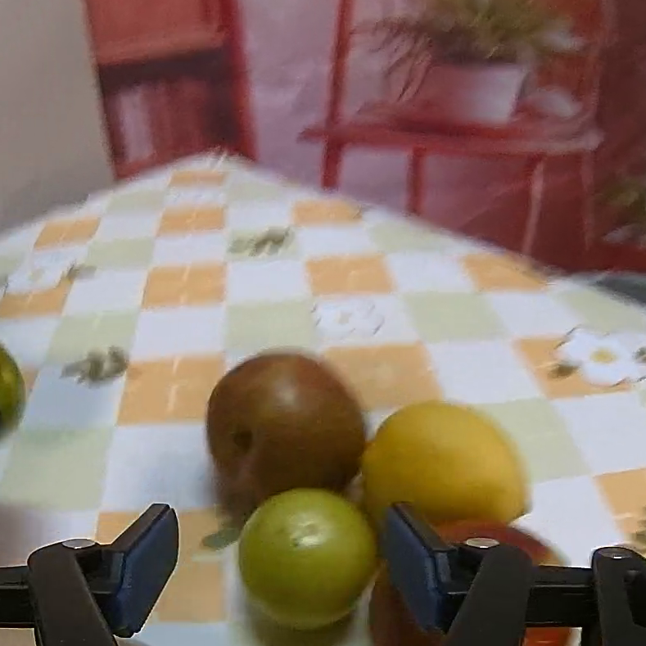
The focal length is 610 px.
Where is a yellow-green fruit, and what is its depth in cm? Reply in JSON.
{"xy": [308, 557], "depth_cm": 18.8}
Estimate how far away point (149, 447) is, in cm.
28.6
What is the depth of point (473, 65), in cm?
74.3
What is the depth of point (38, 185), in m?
1.15
